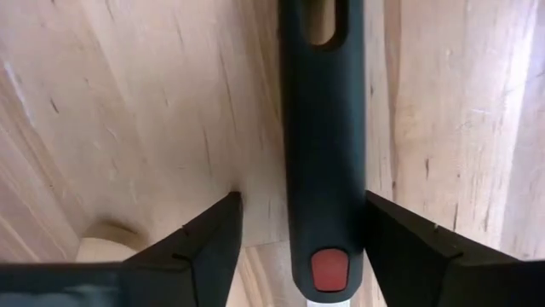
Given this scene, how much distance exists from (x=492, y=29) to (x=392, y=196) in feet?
0.210

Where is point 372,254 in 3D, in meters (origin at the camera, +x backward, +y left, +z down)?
(-0.093, -0.032, 0.034)

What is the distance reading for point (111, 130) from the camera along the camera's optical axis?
0.306 feet

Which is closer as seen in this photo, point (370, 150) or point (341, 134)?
point (341, 134)

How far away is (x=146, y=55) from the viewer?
83 mm

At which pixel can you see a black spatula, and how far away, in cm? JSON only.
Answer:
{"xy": [322, 170], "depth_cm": 8.1}

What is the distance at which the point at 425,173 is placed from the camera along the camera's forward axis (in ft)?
0.346

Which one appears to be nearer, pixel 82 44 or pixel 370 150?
pixel 82 44

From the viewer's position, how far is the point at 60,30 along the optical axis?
0.079 meters

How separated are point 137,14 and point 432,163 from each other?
0.361ft

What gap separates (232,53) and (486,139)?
0.095 metres

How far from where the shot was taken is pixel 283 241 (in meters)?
0.117

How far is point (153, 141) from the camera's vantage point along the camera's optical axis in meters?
0.095

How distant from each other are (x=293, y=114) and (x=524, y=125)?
0.282 feet

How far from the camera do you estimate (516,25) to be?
8.3 cm

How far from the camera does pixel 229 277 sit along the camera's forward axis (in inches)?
3.38

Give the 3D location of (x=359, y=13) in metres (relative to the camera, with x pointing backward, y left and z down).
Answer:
(-0.071, -0.021, -0.037)
